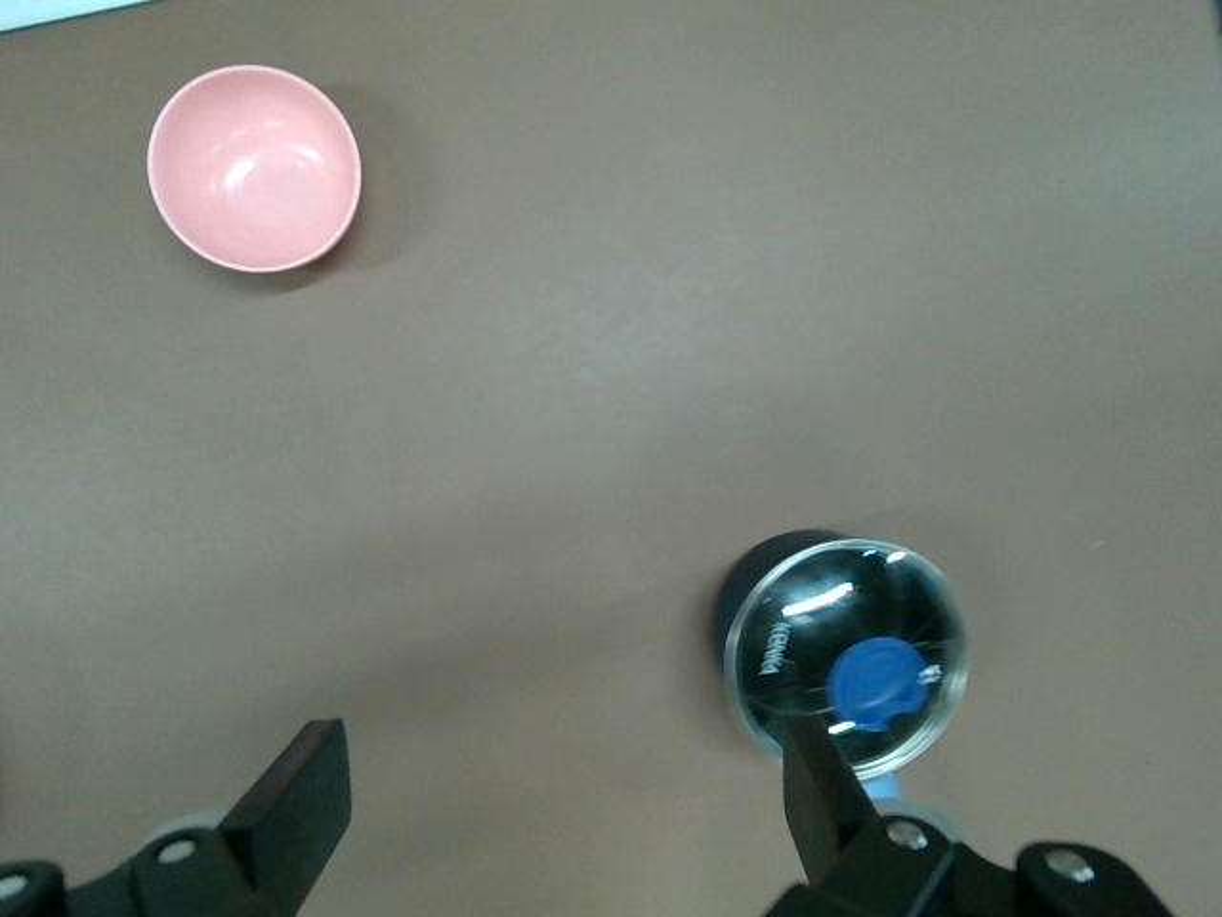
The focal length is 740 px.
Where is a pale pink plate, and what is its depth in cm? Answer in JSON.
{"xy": [252, 151], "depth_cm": 52.9}
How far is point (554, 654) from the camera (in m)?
0.574
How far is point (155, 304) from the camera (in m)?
0.535
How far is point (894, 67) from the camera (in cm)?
57.1
